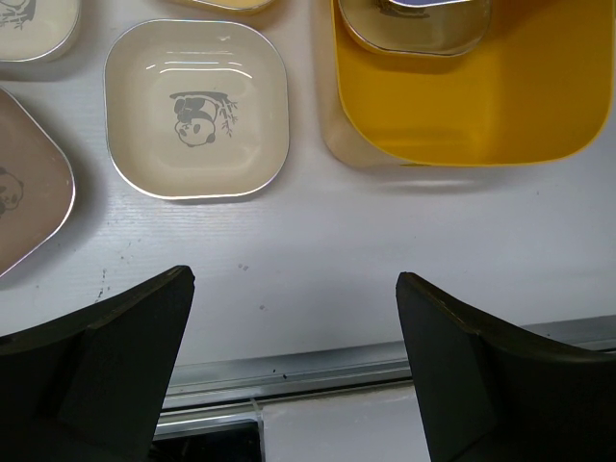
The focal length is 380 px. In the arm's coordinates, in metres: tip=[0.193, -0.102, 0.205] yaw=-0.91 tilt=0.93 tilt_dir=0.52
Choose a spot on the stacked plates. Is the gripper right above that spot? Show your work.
Stacked plates: pixel (414, 34)
Spot straight below the gripper: (260, 260)
Offset right in the picture: about 0.142 m
Offset up in the picture: about 0.217 m
Picture right, in the arm's axes = (cos(yaw), sin(yaw)) = (cos(-0.91), sin(-0.91)) = (0.614, -0.790)
Picture up, in the arm's axes = (-sin(yaw), cos(yaw)) = (0.790, 0.614)
Move = offset right * picture right + offset up * picture up = 0.142 * (0.614, -0.790) + 0.217 * (0.790, 0.614) = (0.259, 0.021) m
Target = tip + move = (0.193, -0.102) + (0.259, 0.021) = (0.452, -0.081) m
Length of the move = sqrt(0.259^2 + 0.021^2) = 0.260 m
Lined up (within 0.02 m)? 0.260 >= 0.02, so no
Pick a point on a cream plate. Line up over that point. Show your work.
Cream plate: pixel (197, 111)
Spot straight below the gripper: (260, 260)
Offset right in the picture: about -0.057 m
Offset up in the picture: about 0.132 m
Picture right, in the arm's axes = (cos(yaw), sin(yaw)) = (cos(-0.91), sin(-0.91)) = (0.614, -0.790)
Picture up, in the arm's axes = (-sin(yaw), cos(yaw)) = (0.790, 0.614)
Move = offset right * picture right + offset up * picture up = -0.057 * (0.614, -0.790) + 0.132 * (0.790, 0.614) = (0.069, 0.126) m
Target = tip + move = (0.193, -0.102) + (0.069, 0.126) = (0.262, 0.024) m
Length of the move = sqrt(0.069^2 + 0.126^2) = 0.144 m
Already lined up (within 0.02 m)? 0.144 >= 0.02, so no
